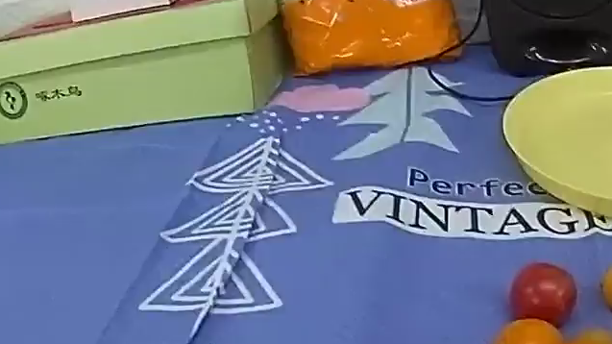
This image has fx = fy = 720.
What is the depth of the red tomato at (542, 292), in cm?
38.2
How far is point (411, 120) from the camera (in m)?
0.58
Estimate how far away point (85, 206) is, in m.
0.54
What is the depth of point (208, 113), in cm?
63.2
